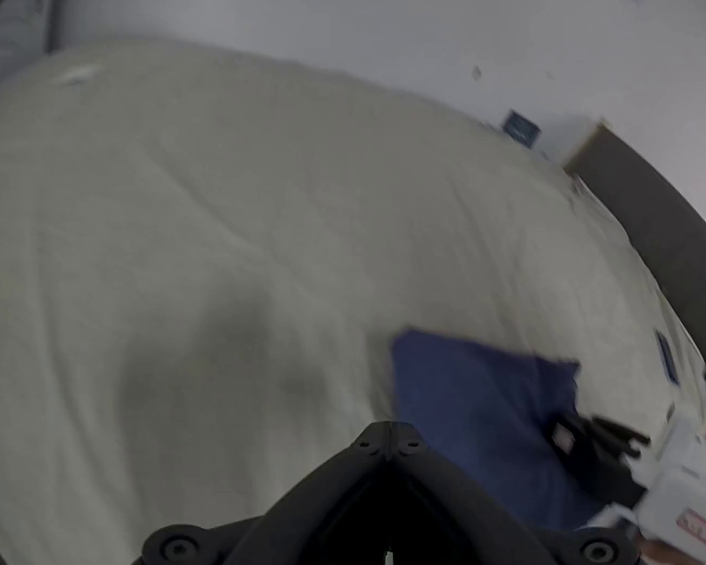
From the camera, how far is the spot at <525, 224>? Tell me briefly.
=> About 50.2 cm from the camera.
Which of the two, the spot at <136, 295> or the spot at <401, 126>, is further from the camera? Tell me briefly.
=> Farther: the spot at <401, 126>
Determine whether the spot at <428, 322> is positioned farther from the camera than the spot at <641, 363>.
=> no
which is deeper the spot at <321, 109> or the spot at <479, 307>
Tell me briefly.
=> It's the spot at <321, 109>.
